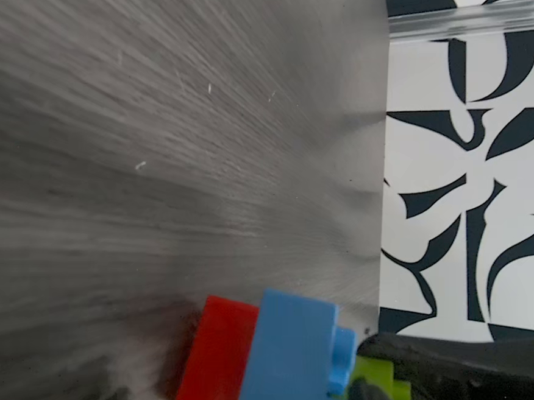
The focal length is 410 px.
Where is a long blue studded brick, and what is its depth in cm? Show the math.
Pixel: (299, 363)
Opposite edges: (247, 362), (344, 385)
Size in pixels = sqrt((344 - 247)^2 + (385 - 362)^2) = 100 px
Real size ≈ 2.3 cm
Distance = focal length * real size / size in pixels = 410 * 2.3 / 100 = 9.4 cm
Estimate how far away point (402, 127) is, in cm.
74.2
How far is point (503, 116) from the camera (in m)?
0.68
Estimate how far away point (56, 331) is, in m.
0.08
